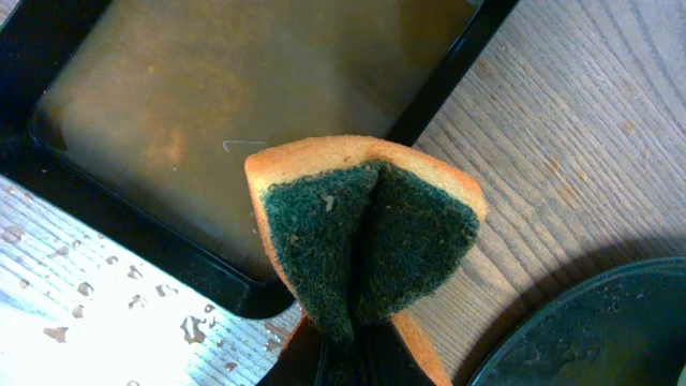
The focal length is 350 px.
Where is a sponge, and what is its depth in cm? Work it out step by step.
Position in the image: (370, 213)
Edge pixels: (272, 262), (470, 247)
Apparent span = √((470 − 272)² + (262 − 247)²) = 199 px
True span ≈ 3.9 cm
Distance from the camera = focal length × true span ÷ apparent span = 350 × 3.9 ÷ 199 = 6.9 cm
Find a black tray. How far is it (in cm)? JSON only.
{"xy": [46, 28], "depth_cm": 16.9}
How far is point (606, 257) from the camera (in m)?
0.271
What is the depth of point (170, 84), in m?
0.202
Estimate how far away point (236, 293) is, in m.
0.202
